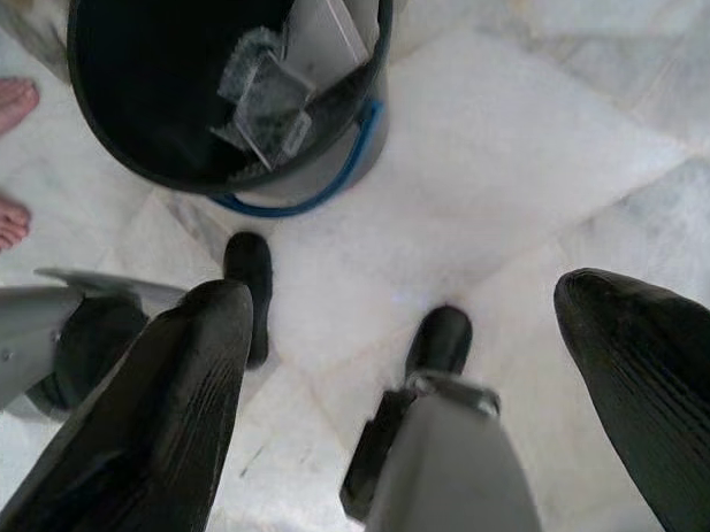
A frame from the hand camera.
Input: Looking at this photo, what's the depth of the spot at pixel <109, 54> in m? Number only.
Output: 0.441
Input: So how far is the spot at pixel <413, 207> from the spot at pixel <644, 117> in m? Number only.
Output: 0.301
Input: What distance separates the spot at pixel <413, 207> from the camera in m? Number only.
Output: 0.613
